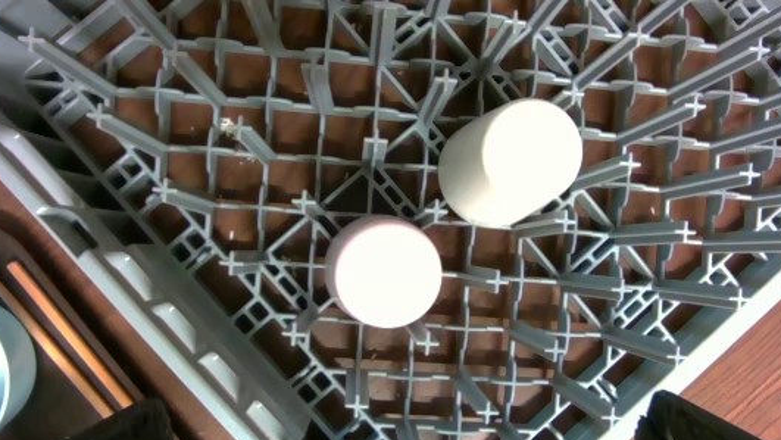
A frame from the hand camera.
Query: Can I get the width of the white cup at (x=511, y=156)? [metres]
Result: 0.060 metres
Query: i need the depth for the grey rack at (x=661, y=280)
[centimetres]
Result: 35.6 centimetres
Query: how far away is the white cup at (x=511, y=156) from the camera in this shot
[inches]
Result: 10.1 inches
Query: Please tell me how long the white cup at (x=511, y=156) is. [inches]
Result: 3.5 inches
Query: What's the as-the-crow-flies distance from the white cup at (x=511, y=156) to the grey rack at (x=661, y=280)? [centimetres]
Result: 18.3 centimetres
